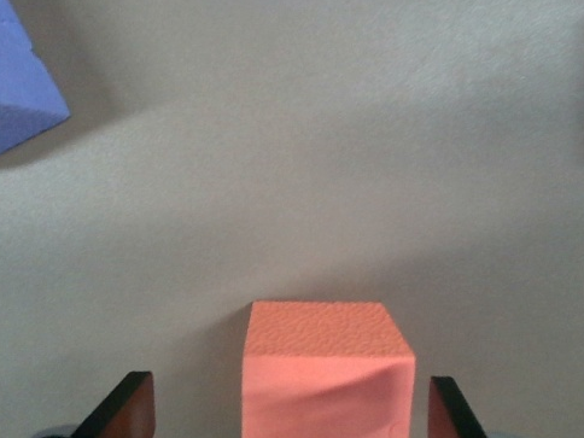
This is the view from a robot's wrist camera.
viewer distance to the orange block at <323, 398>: 15.5 centimetres.
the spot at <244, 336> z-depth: 21.7 centimetres.
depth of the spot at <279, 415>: 15.6 centimetres.
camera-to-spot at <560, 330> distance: 21.9 centimetres.
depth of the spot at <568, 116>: 20.3 centimetres.
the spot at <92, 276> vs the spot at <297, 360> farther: The spot at <92, 276>.
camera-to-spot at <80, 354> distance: 21.7 centimetres.
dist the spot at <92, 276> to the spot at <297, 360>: 10.9 centimetres.
